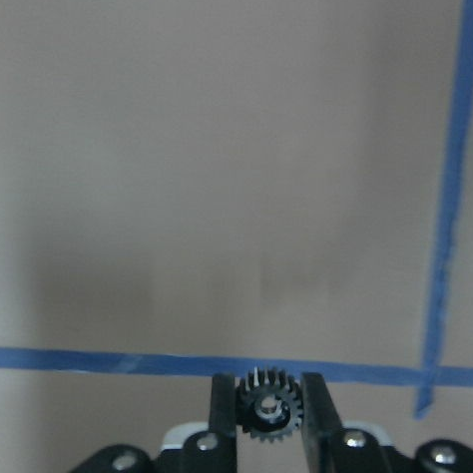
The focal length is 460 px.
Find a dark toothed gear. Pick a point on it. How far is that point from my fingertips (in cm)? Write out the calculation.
Where the fingertips would meet: at (267, 401), depth ≈ 16.0 cm
Dark toothed gear: at (269, 397), depth ≈ 14.4 cm
Forward = object depth − fingertip depth = 14.4 − 16.0 = -1.6 cm
Right of the fingertips ≈ 0.0 cm
Down from the fingertips ≈ -0.7 cm
Straight-line distance = √(forward² + right² + down²) = √((-1.6)² + 0.0² + (-0.7)²) = 1.7 cm
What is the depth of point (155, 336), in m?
0.213
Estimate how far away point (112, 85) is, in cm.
19.1
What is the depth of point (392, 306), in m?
0.216
